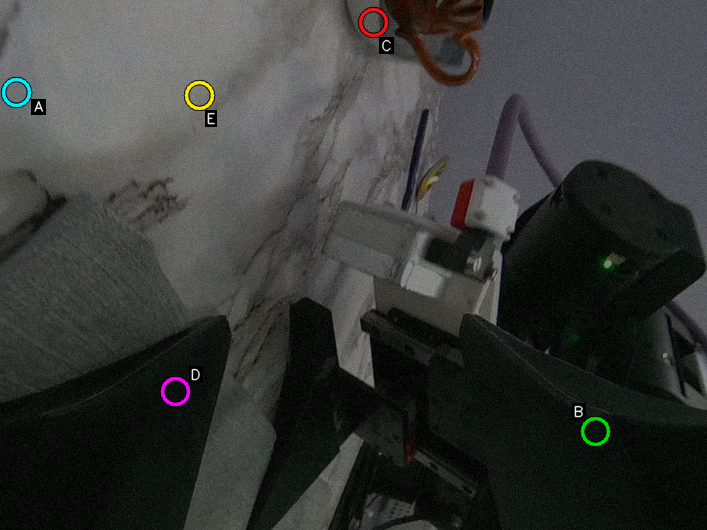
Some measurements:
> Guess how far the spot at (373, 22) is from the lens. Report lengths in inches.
8.1
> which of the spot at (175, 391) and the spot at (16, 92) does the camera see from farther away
spot at (175, 391)
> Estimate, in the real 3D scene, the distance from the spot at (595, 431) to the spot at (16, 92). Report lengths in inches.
4.4
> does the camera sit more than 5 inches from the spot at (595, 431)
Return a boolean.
False
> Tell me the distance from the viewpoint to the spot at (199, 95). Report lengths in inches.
4.8
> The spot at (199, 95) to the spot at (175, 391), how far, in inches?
3.2
